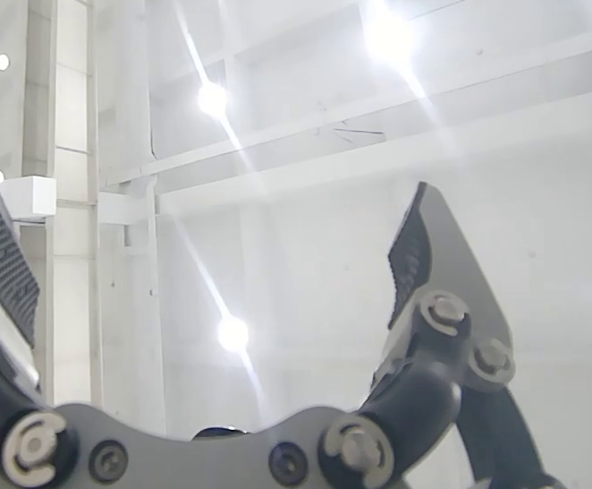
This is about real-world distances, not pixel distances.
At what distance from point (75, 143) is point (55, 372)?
4156 millimetres

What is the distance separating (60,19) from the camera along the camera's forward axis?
6.90m

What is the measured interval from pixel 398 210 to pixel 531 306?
1849 millimetres

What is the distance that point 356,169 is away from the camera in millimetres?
6310

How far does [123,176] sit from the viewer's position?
7654 mm

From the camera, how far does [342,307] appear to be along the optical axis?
6.55 meters

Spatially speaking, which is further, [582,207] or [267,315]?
[267,315]

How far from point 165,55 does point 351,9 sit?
3.40m

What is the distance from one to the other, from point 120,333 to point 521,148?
707.6cm

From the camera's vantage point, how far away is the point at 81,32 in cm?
733.3

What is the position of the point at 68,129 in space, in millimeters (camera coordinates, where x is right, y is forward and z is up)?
(-4226, 7217, 2097)

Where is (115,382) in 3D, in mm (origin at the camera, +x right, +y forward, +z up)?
(-3393, 8180, -2691)

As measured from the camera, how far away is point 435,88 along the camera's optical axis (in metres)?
5.83

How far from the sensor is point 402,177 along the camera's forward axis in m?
6.11

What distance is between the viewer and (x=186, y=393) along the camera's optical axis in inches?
303.67

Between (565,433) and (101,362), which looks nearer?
(565,433)

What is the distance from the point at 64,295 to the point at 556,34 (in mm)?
8220

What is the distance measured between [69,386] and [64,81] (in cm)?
566.0

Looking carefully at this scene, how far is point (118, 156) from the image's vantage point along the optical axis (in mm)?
7710

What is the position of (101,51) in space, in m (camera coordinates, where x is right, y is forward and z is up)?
(-3.860, 7.649, 3.881)

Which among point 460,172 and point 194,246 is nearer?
point 460,172
